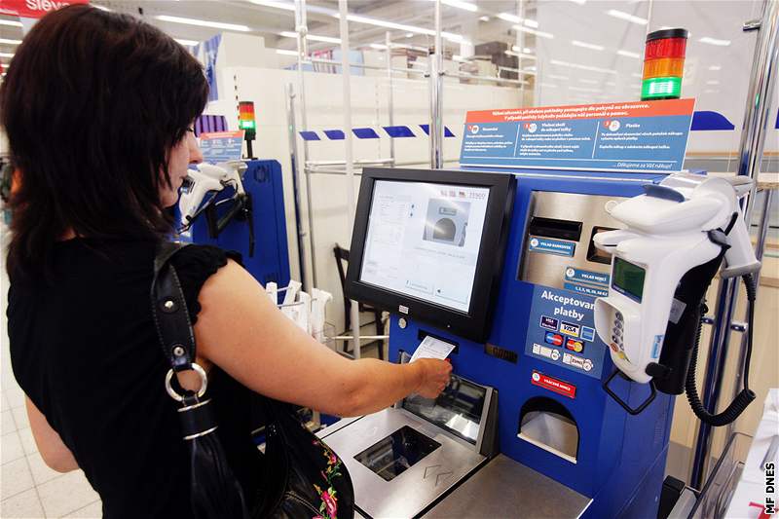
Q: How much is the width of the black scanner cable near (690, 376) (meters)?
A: Edge to edge, the black scanner cable near (690, 376) spans 0.090 meters.
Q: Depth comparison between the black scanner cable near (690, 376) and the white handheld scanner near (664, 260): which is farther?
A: Of the two, the black scanner cable near (690, 376) and the white handheld scanner near (664, 260), the farther is the black scanner cable.
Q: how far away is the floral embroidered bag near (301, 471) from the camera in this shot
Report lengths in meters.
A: The floral embroidered bag near (301, 471) has a depth from the camera of 0.829 meters.
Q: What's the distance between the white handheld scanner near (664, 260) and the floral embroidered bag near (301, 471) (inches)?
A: A string stretched from the white handheld scanner near (664, 260) to the floral embroidered bag near (301, 471) would measure 22.1 inches.
